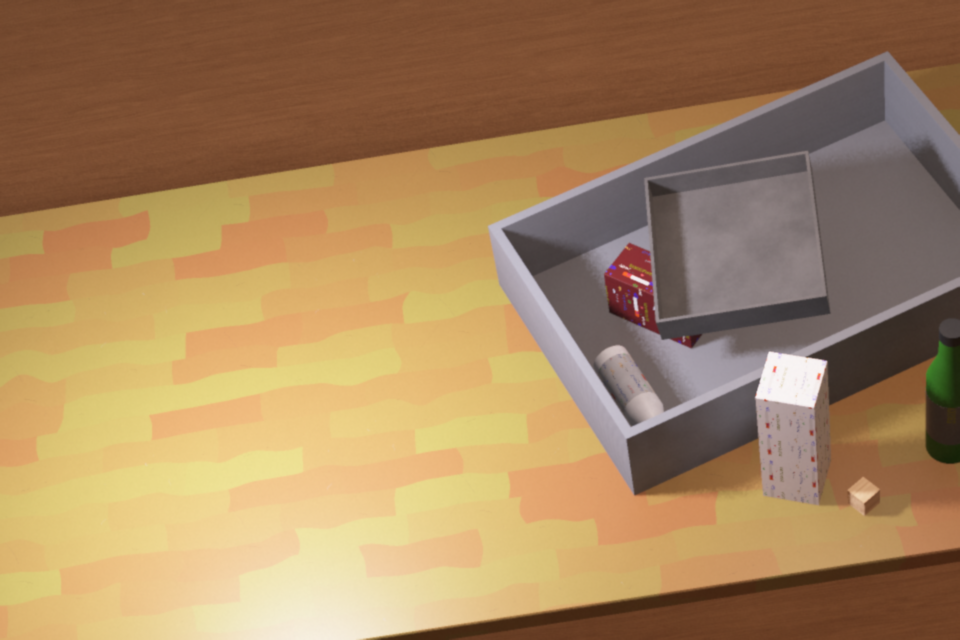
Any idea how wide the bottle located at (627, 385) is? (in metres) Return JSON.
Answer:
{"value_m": 0.05}
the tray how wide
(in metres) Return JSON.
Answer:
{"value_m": 0.22}
